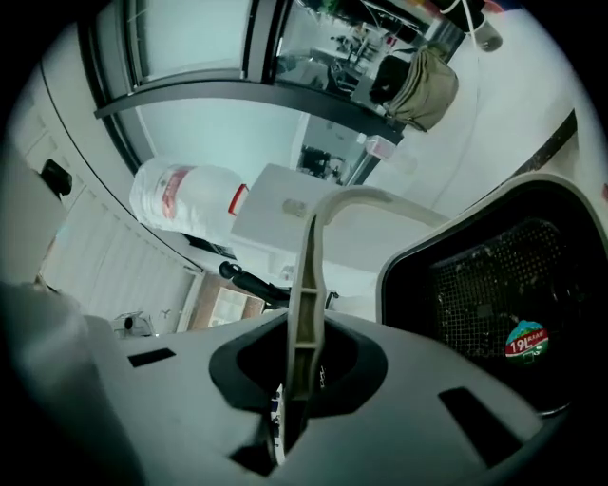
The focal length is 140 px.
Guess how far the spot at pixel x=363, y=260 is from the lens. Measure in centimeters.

35.6 cm

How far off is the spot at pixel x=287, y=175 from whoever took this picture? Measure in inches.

16.7 in

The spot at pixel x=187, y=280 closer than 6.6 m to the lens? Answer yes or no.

yes

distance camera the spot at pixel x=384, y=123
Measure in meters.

0.438 m

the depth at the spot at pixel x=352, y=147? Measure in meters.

0.724 m

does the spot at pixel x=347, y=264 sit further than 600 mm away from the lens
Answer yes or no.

no

